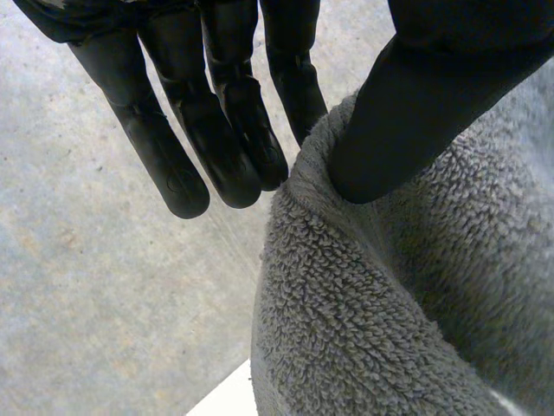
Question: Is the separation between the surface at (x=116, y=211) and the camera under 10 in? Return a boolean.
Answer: False

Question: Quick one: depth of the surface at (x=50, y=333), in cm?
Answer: Approximately 59.9 cm.

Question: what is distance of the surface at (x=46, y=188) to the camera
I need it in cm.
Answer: It's 61.3 cm away.

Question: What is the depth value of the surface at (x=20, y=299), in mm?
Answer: 587 mm.

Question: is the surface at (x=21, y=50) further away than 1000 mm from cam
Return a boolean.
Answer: False

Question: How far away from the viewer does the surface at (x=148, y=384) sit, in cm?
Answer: Somewhere near 65.0 cm.

